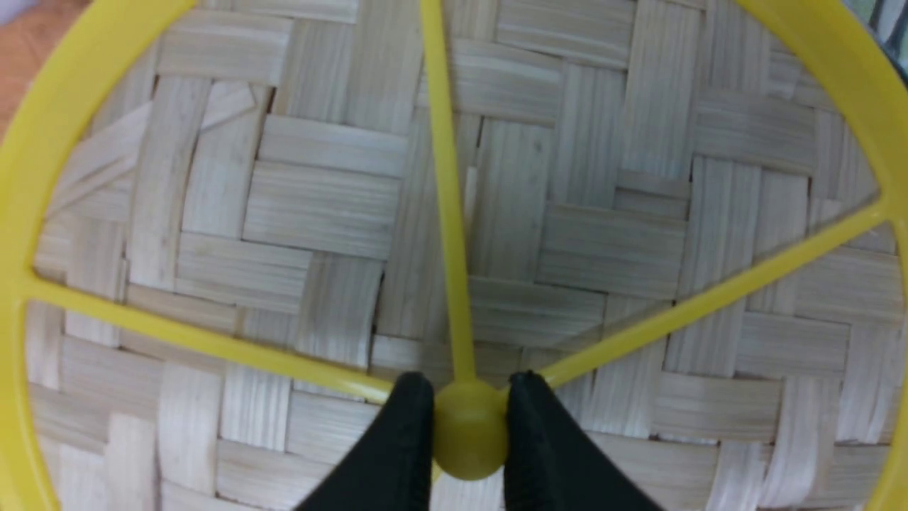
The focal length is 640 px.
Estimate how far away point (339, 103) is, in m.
0.127
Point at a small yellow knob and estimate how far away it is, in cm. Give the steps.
Location: (471, 424)
Edge pixels: (470, 380), (470, 480)
Size in pixels = 480 - 380 = 100 px
True size: about 1.7 cm
Distance = focal length * true size / size in pixels = 640 * 1.7 / 100 = 10.9 cm
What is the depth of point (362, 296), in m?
0.128
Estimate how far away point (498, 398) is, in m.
0.113
